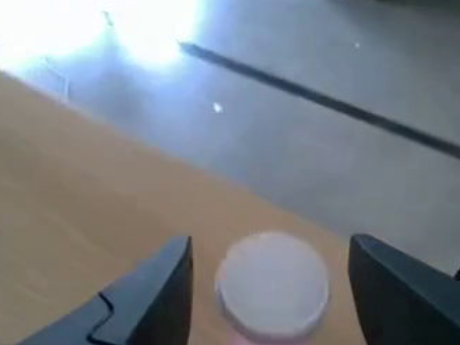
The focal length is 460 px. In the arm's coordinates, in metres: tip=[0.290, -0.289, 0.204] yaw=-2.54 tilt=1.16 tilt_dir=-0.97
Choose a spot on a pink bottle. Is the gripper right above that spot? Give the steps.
Pink bottle: at (271, 291)
Going straight down, the gripper lands at: (278, 254)
Gap right in the picture ~ -0.002 m
Gap up in the picture ~ -0.010 m
Picture right, in the arm's axes = (cos(yaw), sin(yaw)) = (cos(-2.54), sin(-2.54)) = (-0.824, -0.566)
Picture up, in the arm's axes = (-sin(yaw), cos(yaw)) = (0.566, -0.824)
Move = gap right * picture right + gap up * picture up = -0.002 * (-0.824, -0.566) + (-0.010) * (0.566, -0.824) = (-0.004, 0.009) m
New position = tip + move = (0.290, -0.289) + (-0.004, 0.009) = (0.286, -0.280) m
Distance to move = sqrt((-0.004)**2 + 0.009**2) = 0.010 m
Lined up (within 0.02 m)? 0.010 < 0.02, so yes
